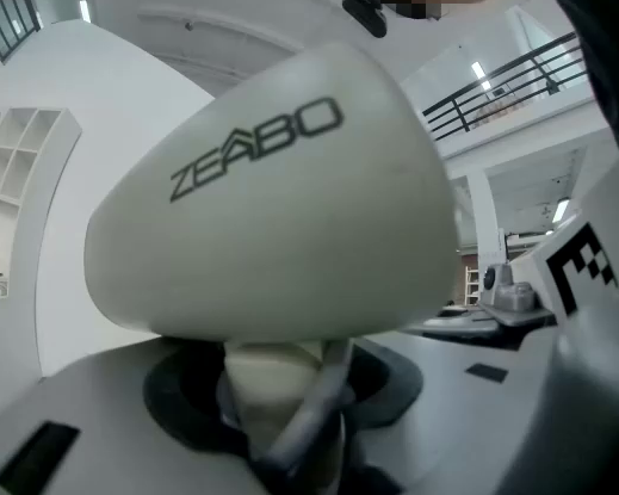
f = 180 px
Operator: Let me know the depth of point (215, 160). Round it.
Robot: 0.04 meters
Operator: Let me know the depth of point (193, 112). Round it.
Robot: 0.94 meters
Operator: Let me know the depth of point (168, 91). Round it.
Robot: 0.82 meters
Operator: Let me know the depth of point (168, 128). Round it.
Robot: 0.84 meters
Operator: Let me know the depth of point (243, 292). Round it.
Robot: 0.04 meters
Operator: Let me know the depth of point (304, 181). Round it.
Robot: 0.03 meters
